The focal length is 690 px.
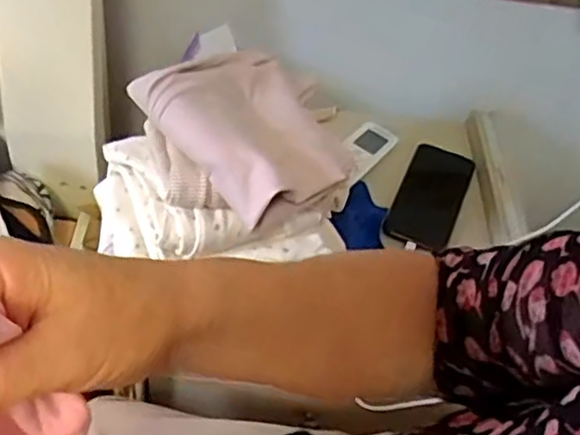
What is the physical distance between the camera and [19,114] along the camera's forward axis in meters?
0.837

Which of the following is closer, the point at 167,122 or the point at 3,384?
the point at 3,384

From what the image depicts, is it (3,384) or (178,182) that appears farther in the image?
(178,182)

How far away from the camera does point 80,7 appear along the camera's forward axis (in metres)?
0.756

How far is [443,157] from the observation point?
3.169 ft

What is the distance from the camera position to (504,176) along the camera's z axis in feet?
3.478

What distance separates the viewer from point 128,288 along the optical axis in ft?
0.844

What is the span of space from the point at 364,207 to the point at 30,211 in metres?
0.421

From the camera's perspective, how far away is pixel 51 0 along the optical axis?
0.744 meters

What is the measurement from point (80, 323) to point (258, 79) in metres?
0.488

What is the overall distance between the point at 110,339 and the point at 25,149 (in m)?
0.699

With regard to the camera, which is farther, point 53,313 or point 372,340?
point 372,340

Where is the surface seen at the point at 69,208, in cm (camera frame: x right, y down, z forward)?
(-30.9, -1.2, 93.9)

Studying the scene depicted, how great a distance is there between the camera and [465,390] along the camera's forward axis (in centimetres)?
40.1

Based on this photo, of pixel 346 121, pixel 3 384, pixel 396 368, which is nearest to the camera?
pixel 3 384

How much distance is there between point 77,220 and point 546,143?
0.686 metres

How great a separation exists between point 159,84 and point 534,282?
0.420 metres

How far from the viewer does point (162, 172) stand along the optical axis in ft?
2.243

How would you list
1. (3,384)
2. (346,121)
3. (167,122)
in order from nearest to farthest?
(3,384) → (167,122) → (346,121)

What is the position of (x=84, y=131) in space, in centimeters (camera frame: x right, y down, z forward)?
(-26.1, -11.0, 85.4)

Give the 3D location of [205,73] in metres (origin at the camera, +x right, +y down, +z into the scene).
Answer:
(-0.084, -0.142, 0.673)

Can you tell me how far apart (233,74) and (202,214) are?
144 millimetres

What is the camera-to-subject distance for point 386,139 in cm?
95.9
